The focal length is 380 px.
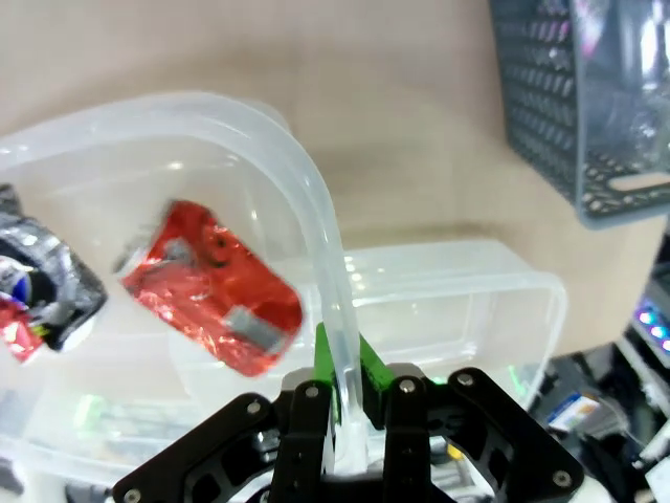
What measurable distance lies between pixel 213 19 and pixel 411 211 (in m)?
0.236

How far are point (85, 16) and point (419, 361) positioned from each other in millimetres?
501

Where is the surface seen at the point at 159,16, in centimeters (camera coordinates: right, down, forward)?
(-13.8, -19.1, 23.5)

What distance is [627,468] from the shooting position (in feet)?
5.044

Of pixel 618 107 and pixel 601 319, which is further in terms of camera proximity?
pixel 601 319

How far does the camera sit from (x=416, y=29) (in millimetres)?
257

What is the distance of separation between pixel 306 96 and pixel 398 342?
0.916 ft

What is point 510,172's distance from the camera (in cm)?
32.4

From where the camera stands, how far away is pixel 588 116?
28.7 cm

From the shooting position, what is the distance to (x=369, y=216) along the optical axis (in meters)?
0.340

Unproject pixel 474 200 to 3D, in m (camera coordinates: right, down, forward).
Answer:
(0.130, -0.055, 0.337)

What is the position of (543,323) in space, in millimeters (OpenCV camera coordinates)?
(189, 58, 308)

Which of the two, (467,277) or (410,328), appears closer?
(467,277)

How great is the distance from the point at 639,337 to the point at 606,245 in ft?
6.045

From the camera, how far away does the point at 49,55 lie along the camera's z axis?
9.20 inches

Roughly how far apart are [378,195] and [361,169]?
29 millimetres

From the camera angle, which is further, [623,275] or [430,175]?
[623,275]

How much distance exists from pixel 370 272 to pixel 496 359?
0.216 meters

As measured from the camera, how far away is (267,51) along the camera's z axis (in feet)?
0.855

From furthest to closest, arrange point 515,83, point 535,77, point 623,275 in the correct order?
1. point 623,275
2. point 515,83
3. point 535,77

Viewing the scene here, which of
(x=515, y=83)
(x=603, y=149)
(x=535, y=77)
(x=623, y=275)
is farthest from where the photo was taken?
(x=623, y=275)

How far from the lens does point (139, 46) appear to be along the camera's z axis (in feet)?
0.807

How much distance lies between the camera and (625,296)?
0.422 metres
